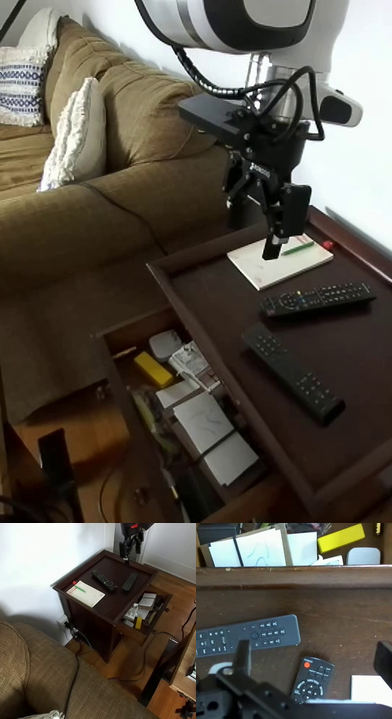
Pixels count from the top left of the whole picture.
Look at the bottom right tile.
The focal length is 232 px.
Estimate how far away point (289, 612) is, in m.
0.367
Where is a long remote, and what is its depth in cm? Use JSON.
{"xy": [312, 680], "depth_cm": 34.9}
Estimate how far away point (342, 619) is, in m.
0.362
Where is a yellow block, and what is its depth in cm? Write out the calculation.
Location: (341, 538)
Edges: (319, 546), (363, 530)
Size in the image = sqrt((363 - 319)^2 + (546 - 530)^2) = 47 px
Actual size: about 8.4 cm
Depth = focal length * actual size / size in the image = 232 * 8.4 / 47 = 41.5 cm
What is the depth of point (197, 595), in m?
0.374
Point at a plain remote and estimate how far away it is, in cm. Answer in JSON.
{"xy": [266, 631], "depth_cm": 34.8}
